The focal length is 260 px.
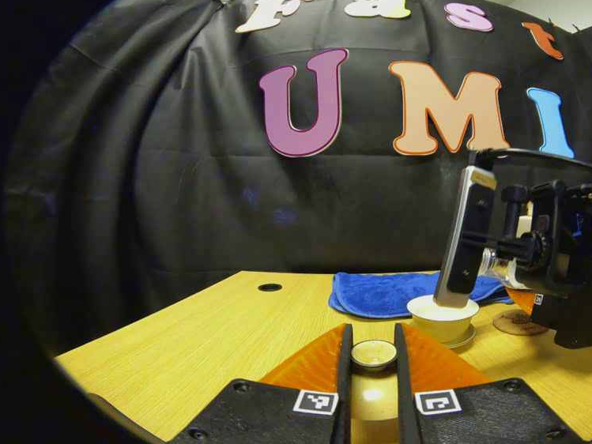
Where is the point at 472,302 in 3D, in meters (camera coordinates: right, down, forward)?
(0.191, 0.109, 0.226)

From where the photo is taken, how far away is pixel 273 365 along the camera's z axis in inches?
9.25

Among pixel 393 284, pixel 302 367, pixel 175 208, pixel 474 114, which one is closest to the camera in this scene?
pixel 302 367

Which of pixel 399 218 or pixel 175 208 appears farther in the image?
pixel 175 208

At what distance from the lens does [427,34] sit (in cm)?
47.7

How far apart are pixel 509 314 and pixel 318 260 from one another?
462 millimetres

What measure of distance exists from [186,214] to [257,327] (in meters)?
0.44

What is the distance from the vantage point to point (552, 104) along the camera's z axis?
386 mm

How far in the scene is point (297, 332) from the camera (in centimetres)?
31.7

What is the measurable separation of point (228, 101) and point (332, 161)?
0.37 meters

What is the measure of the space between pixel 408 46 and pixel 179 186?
753 mm

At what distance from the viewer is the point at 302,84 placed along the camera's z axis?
549 mm

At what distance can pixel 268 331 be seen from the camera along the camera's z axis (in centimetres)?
32.3

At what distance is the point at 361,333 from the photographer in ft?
0.98

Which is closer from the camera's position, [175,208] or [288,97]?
[288,97]

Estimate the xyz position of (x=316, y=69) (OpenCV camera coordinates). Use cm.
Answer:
(1.5, -39.0, 48.8)

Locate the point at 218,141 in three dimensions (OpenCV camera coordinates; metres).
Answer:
(-0.229, -0.239, 0.656)

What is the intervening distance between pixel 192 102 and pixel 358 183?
0.56 meters

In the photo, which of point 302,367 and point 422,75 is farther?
point 422,75

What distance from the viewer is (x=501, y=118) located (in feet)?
1.48

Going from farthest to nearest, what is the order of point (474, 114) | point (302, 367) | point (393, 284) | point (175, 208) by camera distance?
point (175, 208), point (474, 114), point (393, 284), point (302, 367)

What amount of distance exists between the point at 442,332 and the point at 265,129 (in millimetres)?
624

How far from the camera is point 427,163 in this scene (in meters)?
0.52
